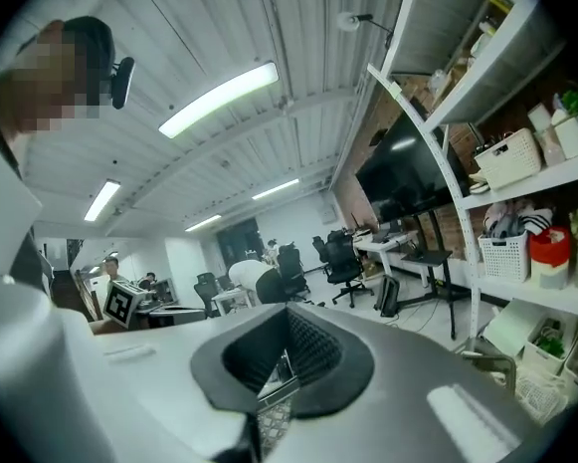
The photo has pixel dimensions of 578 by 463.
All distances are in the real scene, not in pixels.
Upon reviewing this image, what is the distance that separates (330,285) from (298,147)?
9.685ft

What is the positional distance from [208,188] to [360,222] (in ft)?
12.170

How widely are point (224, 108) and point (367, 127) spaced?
200.2cm

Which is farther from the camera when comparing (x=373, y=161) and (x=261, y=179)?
(x=261, y=179)

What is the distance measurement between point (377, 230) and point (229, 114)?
3.220m

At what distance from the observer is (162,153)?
5.204ft

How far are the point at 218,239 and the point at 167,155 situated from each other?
3211 mm

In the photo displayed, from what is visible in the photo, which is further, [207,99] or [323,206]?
[323,206]

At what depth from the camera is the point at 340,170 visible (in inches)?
142.78

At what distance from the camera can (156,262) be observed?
3130mm

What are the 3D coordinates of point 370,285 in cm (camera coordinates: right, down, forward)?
(142.6, 94.6, 236.7)

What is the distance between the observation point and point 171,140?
147.8 cm

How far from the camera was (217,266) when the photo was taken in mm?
4445

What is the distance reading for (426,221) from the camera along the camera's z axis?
4.628 feet

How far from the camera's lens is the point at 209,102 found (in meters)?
0.959

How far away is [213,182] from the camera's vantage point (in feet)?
9.362

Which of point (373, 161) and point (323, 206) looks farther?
point (323, 206)

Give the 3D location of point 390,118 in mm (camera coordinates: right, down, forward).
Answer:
(1200, -1318, 1309)

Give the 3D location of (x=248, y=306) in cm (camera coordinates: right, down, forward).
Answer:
(-55.9, 103.0, 190.9)

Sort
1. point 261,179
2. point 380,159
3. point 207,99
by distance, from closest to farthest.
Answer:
point 207,99
point 380,159
point 261,179

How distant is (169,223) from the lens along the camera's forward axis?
11.581ft

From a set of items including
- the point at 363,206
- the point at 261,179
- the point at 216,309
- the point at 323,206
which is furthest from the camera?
the point at 323,206

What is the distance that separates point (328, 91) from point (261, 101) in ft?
3.141
